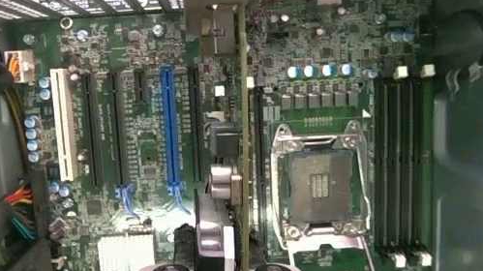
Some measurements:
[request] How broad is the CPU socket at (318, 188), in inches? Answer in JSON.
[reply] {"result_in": 2.9}
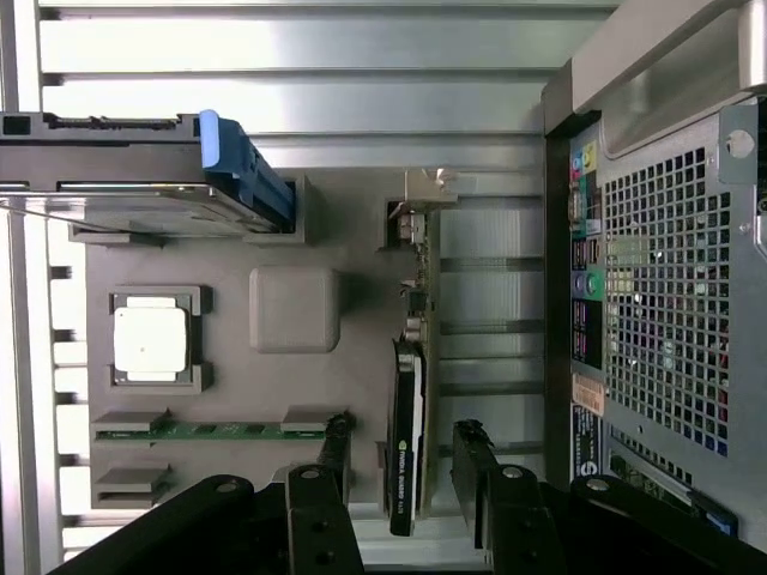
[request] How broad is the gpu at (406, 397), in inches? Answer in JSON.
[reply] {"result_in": 0.7}
